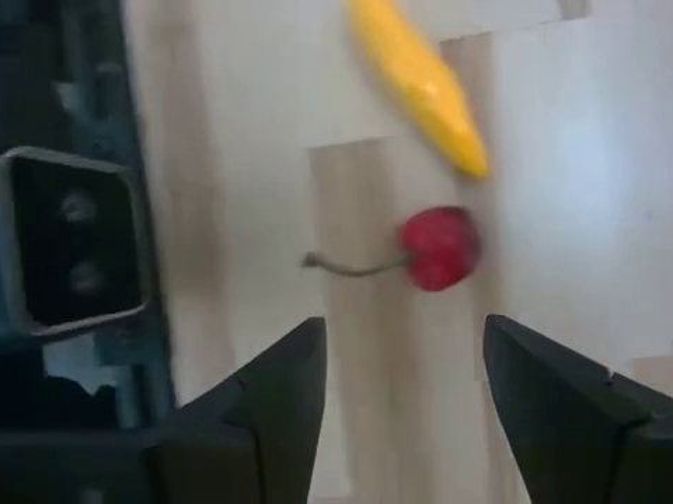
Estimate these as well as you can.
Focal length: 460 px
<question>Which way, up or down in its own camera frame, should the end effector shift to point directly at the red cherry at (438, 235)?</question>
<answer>up</answer>
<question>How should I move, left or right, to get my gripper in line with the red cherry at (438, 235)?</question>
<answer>right</answer>
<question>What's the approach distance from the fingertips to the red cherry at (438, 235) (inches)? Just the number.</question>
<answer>1.0</answer>
